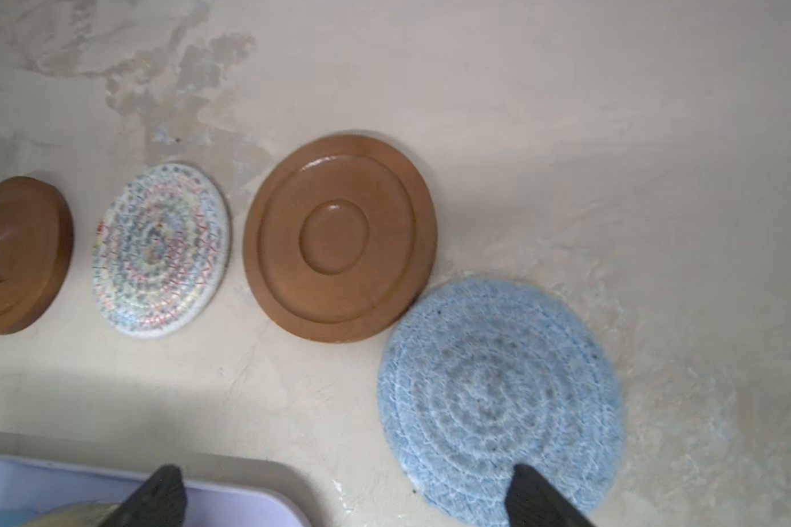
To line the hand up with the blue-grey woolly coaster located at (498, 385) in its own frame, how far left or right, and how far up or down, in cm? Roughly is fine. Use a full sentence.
To line the gripper up with the blue-grey woolly coaster located at (498, 385) in its own frame, it should move 7cm right and 4cm down.

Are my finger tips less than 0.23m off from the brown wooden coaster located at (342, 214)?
Yes.

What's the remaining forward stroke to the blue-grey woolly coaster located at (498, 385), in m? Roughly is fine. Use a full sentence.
Along the gripper's pointing direction, the blue-grey woolly coaster located at (498, 385) lies ahead of the fingertips by 0.08m.

